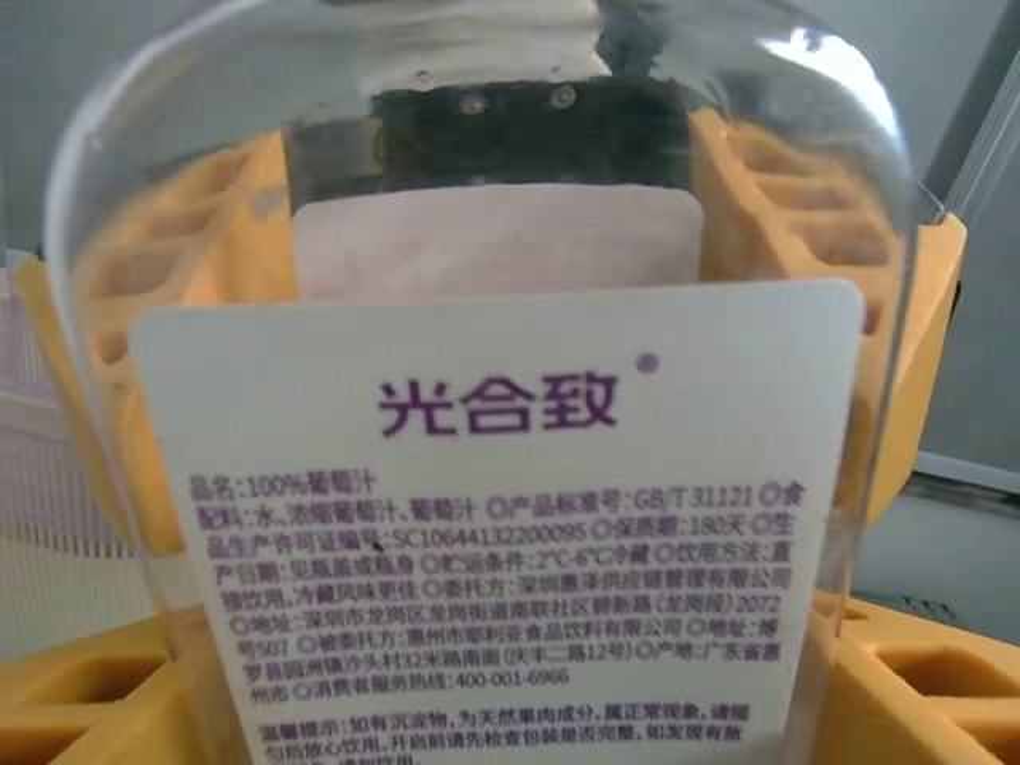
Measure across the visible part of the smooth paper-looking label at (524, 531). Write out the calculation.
Real size ≈ 5.5 cm
Endpoints: (189, 544), (824, 521)
Apparent size = √((824 - 189)² + (544 - 521)²) = 635 px
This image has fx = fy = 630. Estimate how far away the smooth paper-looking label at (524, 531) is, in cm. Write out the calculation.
Distance = focal length · real size / apparent size = 630 · 5.5 / 635 = 5.5 cm
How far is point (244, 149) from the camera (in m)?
0.049
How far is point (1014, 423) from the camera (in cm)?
83.2
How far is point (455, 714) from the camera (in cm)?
6.0
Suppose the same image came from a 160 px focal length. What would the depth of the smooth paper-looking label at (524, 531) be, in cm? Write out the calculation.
Distance = focal length · real size / apparent size = 160 · 5.5 / 635 = 1.4 cm
